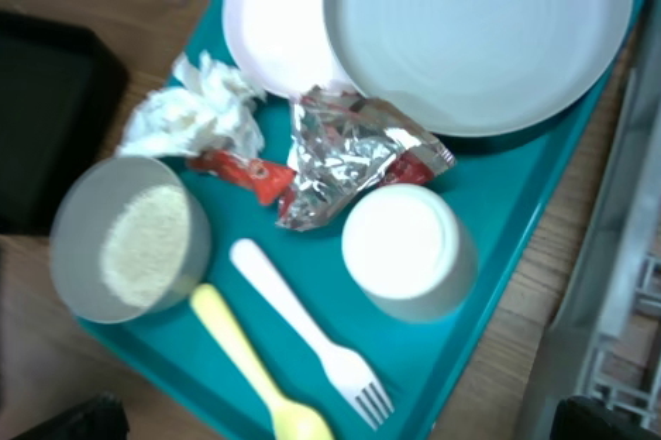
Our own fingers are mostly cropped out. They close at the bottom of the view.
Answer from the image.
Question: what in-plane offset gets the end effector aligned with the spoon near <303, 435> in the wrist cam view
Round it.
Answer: left: 2 centimetres / down: 16 centimetres

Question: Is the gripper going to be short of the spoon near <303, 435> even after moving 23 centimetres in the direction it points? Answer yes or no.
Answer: no

